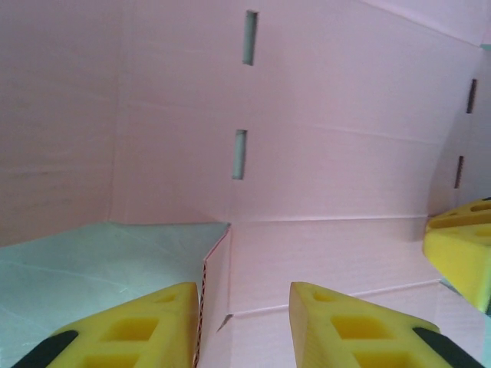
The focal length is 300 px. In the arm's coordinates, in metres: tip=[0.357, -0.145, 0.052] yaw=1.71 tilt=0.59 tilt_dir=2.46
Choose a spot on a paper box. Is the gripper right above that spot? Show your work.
Paper box: pixel (130, 95)
Spot straight below the gripper: (212, 271)
Offset right in the image ≈ -0.028 m
Offset up in the image ≈ 0.066 m
Image right, in the arm's axes = (cos(yaw), sin(yaw)) = (cos(1.71), sin(1.71)) = (-0.139, 0.990)
Image up, in the arm's axes = (-sin(yaw), cos(yaw)) = (-0.990, -0.139)
Move = offset right × image right + offset up × image up = -0.028 × (-0.139, 0.990) + 0.066 × (-0.990, -0.139) = (-0.061, -0.037) m
Target = tip + move = (0.357, -0.145) + (-0.061, -0.037) = (0.296, -0.182) m
Distance to move = √((-0.061)² + (-0.037)²) = 0.071 m
Lined up (within 0.02 m)? 0.071 ≥ 0.02, so no
